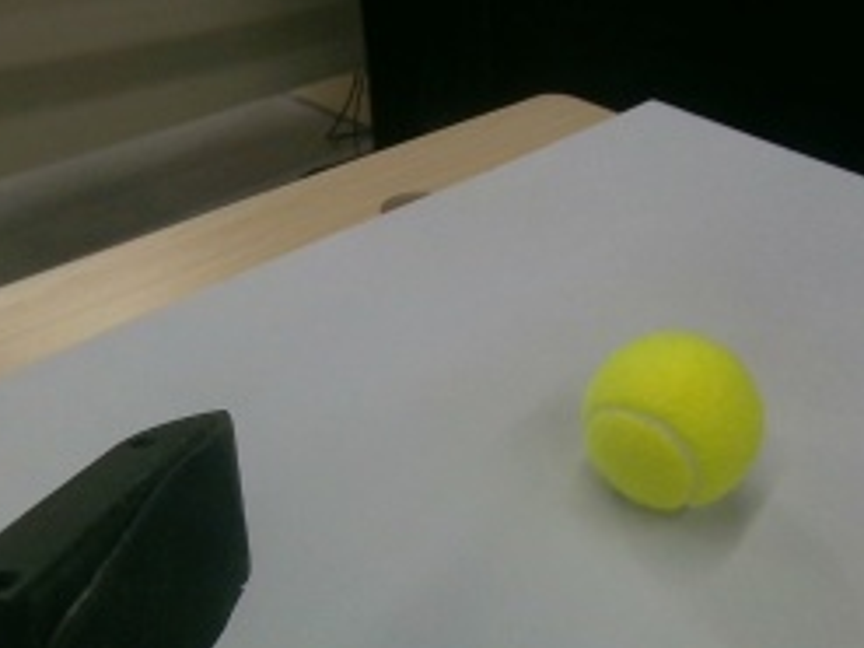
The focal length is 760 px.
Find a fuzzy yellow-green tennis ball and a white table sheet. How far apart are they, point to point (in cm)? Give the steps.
Fuzzy yellow-green tennis ball: pixel (676, 425), depth ≈ 25.8 cm
White table sheet: pixel (477, 642), depth ≈ 24.9 cm
Difference in the image plane ≈ 9.8 cm
Depth difference = 25.8 - 24.9 = 0.9 cm
Total distance = √(difference in the image plane² + depth difference²) = √(9.8² + 0.9²) = 9.8 cm
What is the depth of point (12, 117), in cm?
125.8
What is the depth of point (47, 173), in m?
1.634
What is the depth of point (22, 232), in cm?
150.3
